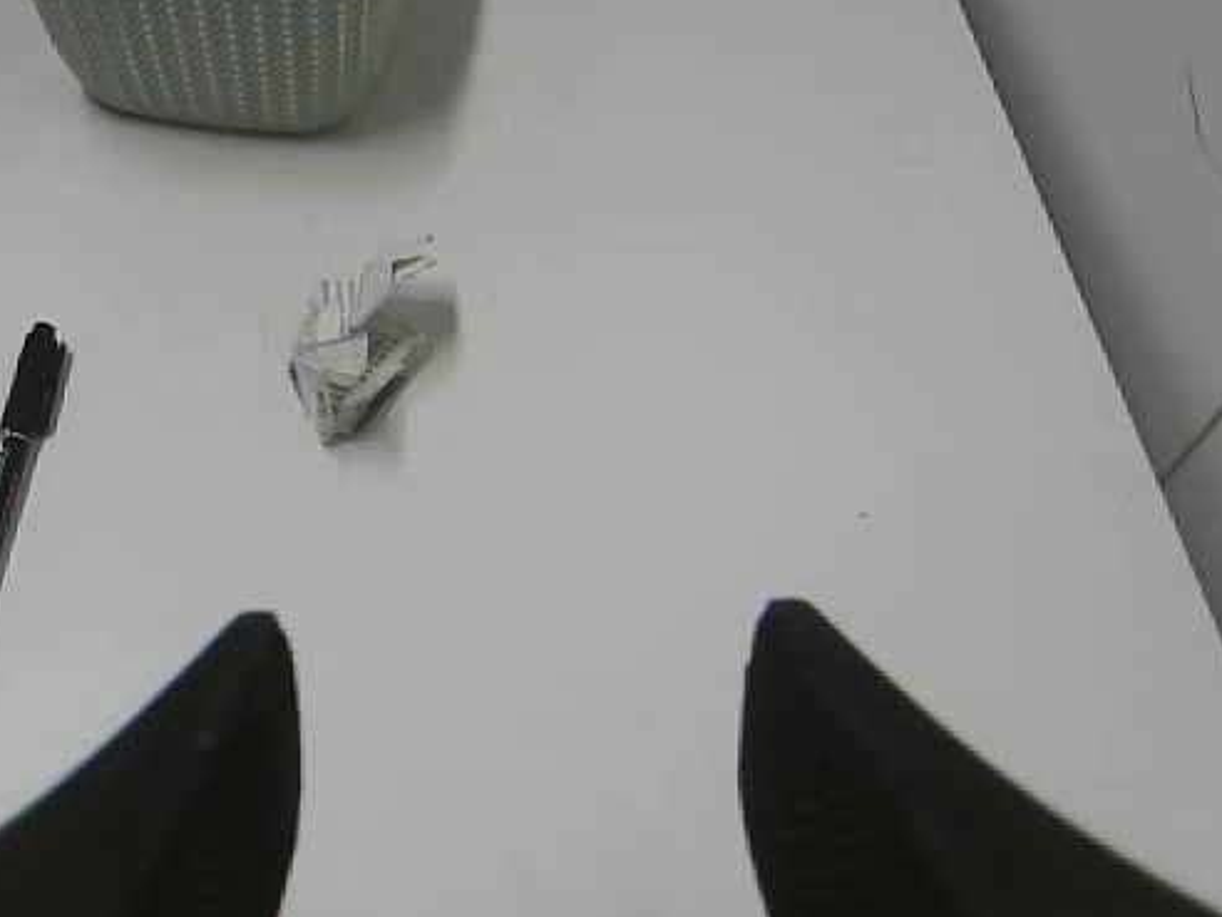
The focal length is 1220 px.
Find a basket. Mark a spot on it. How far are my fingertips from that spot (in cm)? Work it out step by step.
Where the fingertips would meet: at (529, 702), depth: about 12.1 cm
Basket: at (242, 13), depth: about 44.7 cm
Forward = object depth - fingertip depth = 44.7 - 12.1 = 32.6 cm
Right of the fingertips: about -10.8 cm
Down from the fingertips: about -18.3 cm
Total distance = sqrt(forward^2 + right^2 + down^2) = sqrt(32.6^2 + (-10.8)^2 + (-18.3)^2) = 38.9 cm
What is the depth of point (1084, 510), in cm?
42.7
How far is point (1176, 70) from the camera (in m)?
0.465
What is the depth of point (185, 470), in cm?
40.2
